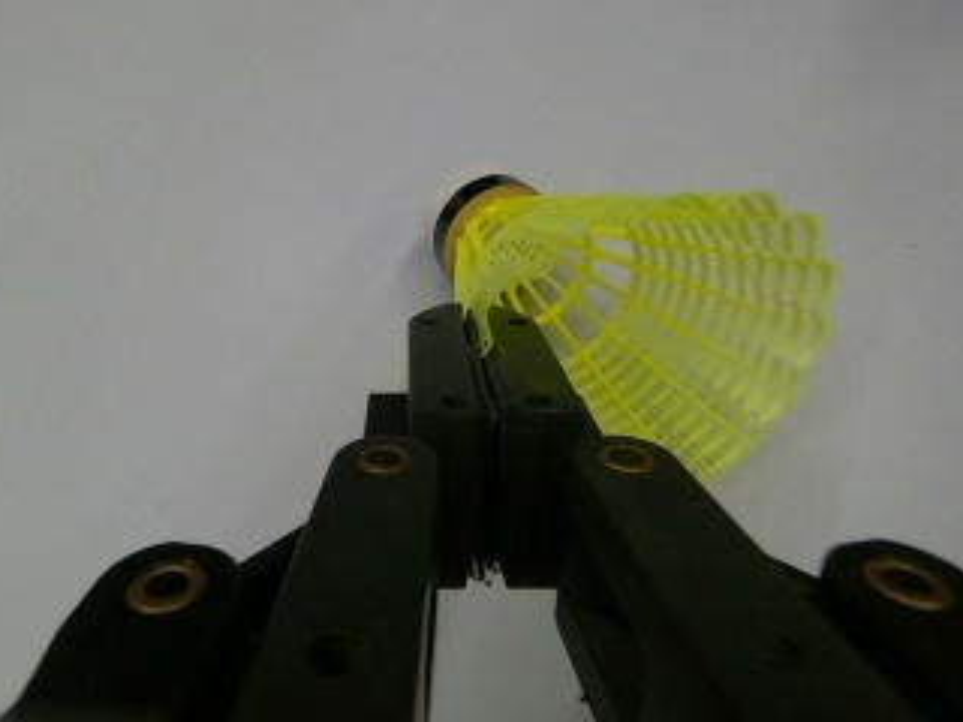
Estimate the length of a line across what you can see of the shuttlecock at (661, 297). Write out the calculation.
Physical span: about 7.3 cm
Edges: (474, 197), (803, 374)
Span in the image = sqrt((803 - 474)^2 + (374 - 197)^2) = 374 px
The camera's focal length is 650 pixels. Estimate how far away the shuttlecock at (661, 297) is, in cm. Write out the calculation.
Depth = focal length * physical span / span in the image = 650 * 7.3 / 374 = 12.7 cm
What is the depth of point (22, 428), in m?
0.150
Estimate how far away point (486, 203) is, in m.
0.126
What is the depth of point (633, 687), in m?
0.064
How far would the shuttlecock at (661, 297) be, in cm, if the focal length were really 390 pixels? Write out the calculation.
Depth = focal length * physical span / span in the image = 390 * 7.3 / 374 = 7.6 cm
